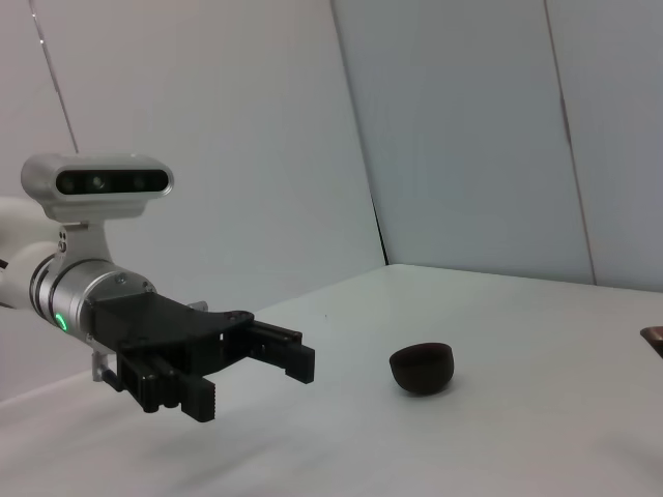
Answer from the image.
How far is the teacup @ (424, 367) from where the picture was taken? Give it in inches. That's 19.1 inches.
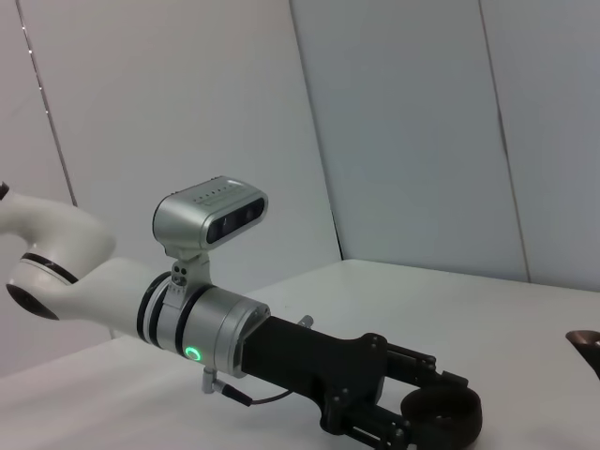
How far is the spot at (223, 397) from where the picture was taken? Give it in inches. That's 21.1 inches.
